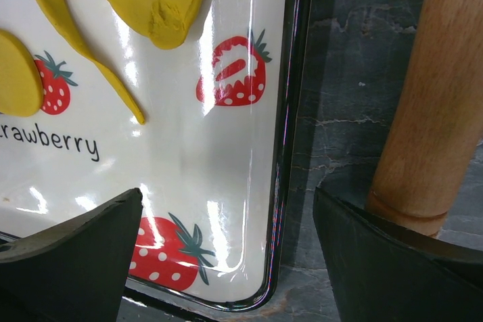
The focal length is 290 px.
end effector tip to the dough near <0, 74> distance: 16.1cm
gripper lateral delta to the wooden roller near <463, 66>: 6.8cm to the right
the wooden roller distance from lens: 8.3cm
